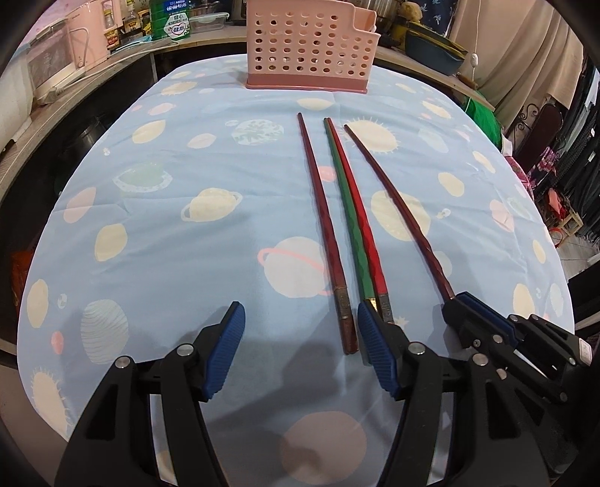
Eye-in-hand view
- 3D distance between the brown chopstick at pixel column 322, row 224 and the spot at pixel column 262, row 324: 77 mm
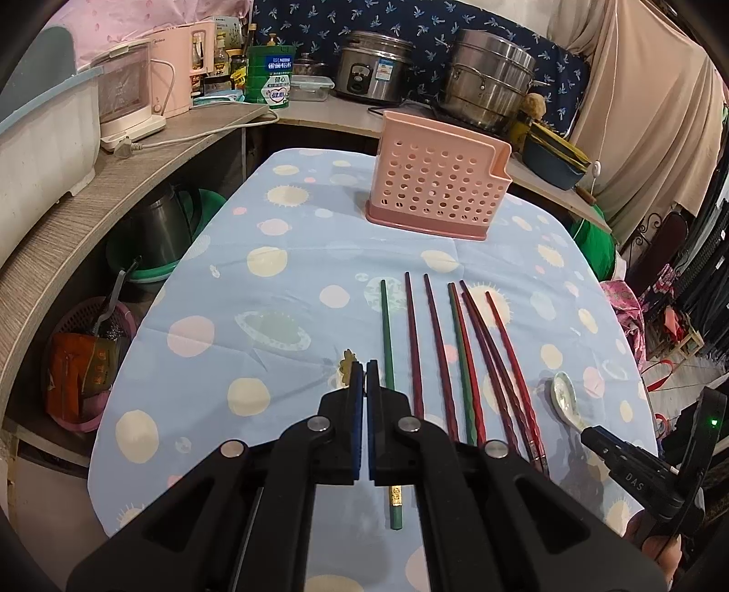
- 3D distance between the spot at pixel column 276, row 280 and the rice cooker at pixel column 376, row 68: 783 mm
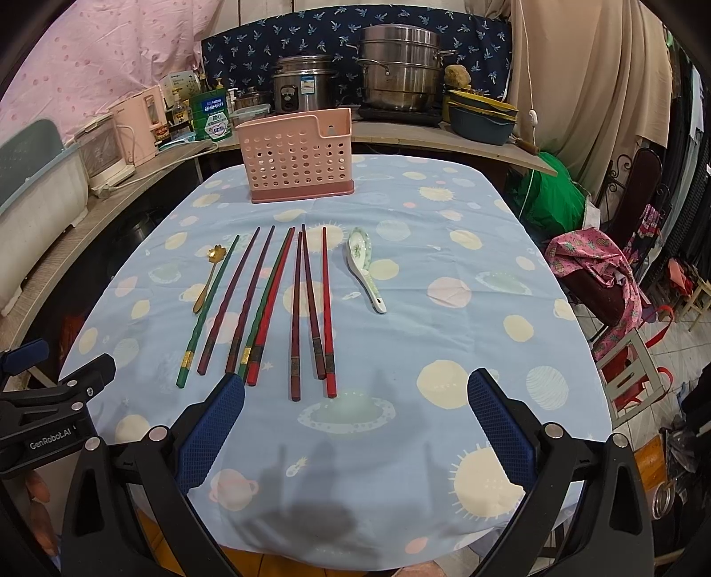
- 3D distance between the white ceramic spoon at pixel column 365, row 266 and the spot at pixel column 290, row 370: 148 mm
